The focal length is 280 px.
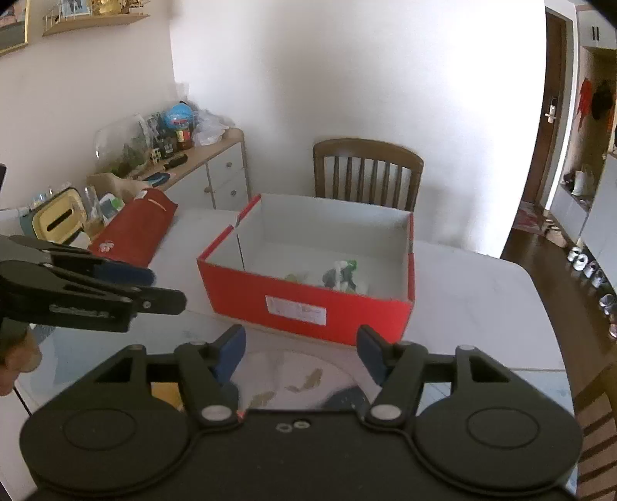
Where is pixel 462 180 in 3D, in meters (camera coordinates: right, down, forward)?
(0.673, -0.347, 1.035)

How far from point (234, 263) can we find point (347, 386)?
0.261m

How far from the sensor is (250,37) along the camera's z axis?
89.3 cm

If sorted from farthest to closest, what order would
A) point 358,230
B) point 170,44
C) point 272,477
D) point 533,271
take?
point 533,271 → point 170,44 → point 358,230 → point 272,477

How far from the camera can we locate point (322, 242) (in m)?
0.538

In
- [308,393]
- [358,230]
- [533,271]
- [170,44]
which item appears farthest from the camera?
[533,271]

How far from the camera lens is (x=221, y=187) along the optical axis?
1107mm

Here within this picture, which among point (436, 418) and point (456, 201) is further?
point (456, 201)

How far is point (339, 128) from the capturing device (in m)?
1.072

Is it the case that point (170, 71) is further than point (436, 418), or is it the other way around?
point (170, 71)

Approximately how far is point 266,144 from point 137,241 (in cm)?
83.3

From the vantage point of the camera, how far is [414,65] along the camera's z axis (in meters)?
0.814

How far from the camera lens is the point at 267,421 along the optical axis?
0.055 metres

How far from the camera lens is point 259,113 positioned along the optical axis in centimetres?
111.6

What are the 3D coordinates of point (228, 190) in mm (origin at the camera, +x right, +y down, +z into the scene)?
(-313, -311, 1169)

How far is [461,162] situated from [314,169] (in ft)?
2.040

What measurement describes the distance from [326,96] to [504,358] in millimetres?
1063

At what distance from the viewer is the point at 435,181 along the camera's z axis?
108.0cm

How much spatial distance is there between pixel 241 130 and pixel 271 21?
1.708ft

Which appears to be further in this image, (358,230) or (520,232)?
(520,232)

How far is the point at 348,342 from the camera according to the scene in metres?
0.374

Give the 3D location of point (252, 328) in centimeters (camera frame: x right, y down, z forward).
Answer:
(-7.2, 9.5, 41.1)

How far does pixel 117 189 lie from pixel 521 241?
2.613 meters
